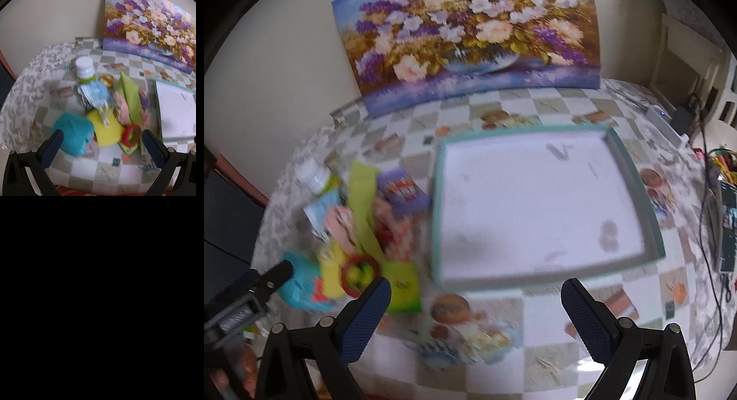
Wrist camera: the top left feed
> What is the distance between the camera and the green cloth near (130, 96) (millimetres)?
228mm
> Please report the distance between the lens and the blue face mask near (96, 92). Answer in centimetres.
23.9cm
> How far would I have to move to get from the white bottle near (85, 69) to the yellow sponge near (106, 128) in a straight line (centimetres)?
16.5cm
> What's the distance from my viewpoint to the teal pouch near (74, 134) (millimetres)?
162mm
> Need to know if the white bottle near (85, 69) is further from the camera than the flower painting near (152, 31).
no
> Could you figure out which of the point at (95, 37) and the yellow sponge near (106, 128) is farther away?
the point at (95, 37)
